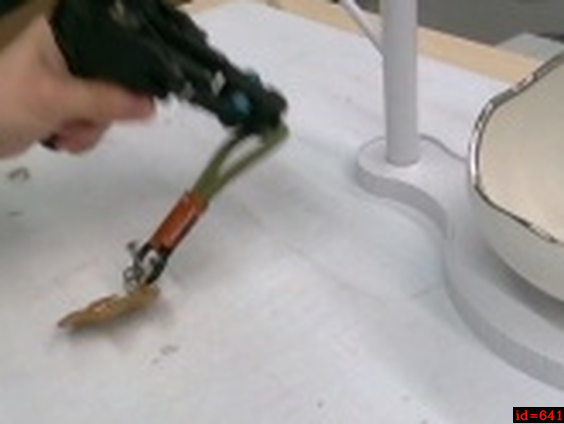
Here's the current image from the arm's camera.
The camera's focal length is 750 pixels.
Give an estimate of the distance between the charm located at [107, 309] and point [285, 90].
approx. 28.6 centimeters
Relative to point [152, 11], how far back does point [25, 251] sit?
approx. 6.7 centimeters
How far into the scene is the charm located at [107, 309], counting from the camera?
approx. 39.9 centimeters
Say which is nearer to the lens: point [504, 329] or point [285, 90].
point [504, 329]
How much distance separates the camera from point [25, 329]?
approx. 40.7 centimeters
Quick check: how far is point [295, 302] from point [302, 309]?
approx. 0.6 centimeters
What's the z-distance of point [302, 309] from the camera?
approx. 40.6 centimeters
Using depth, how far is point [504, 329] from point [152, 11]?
approx. 23.9 centimeters
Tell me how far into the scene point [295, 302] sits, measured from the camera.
approx. 40.9 centimeters
